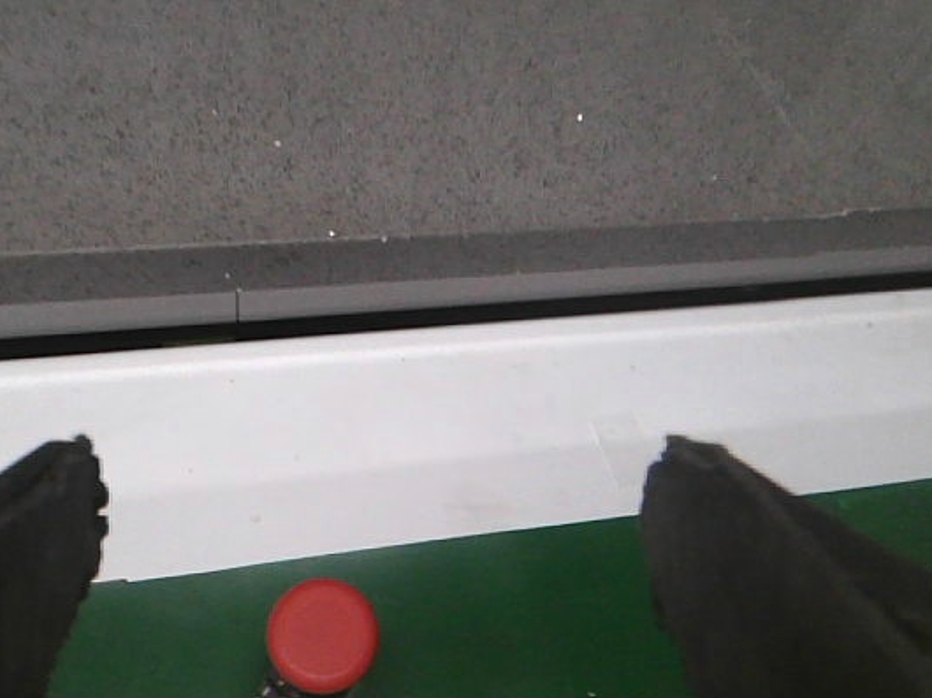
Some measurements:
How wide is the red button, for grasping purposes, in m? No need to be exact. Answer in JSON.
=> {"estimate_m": 0.04}
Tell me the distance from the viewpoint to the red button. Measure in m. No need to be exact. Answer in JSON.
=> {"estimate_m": 0.30}
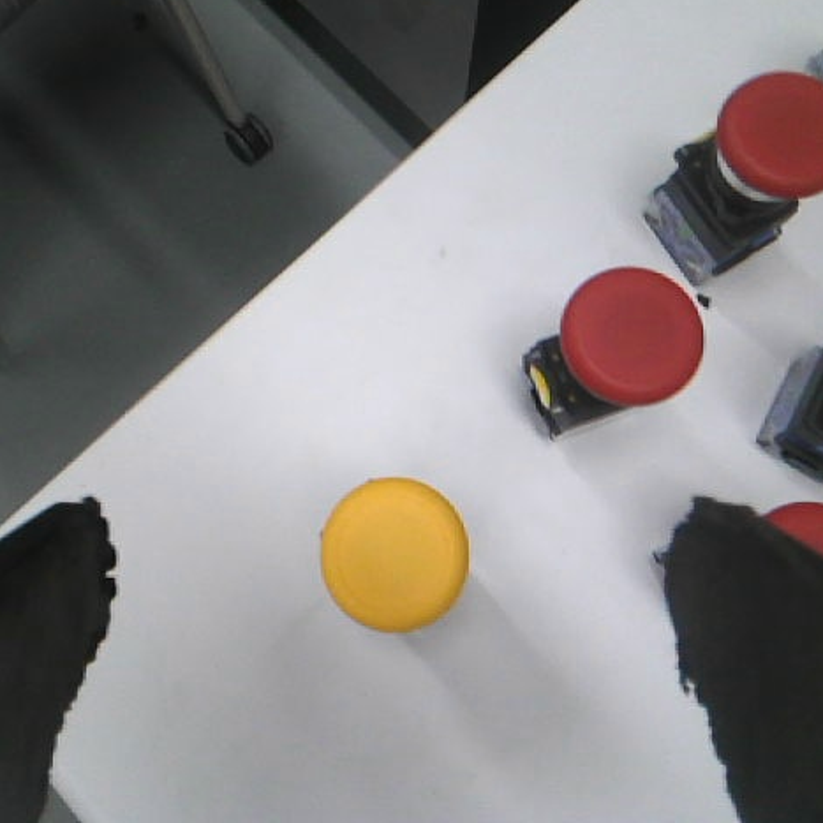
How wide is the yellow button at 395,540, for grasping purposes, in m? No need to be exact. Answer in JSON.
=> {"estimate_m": 0.04}
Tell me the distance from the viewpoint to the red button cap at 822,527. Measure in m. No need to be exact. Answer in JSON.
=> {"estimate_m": 0.22}
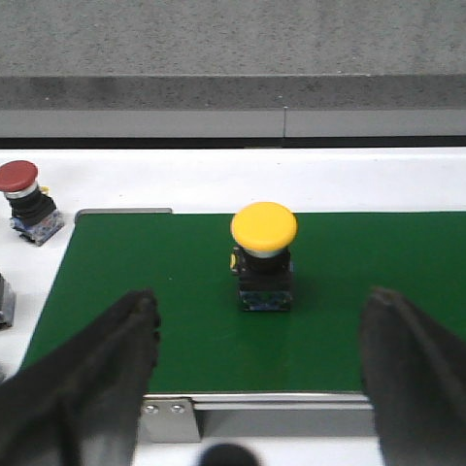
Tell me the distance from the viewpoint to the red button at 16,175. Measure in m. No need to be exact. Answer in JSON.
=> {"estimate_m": 0.41}
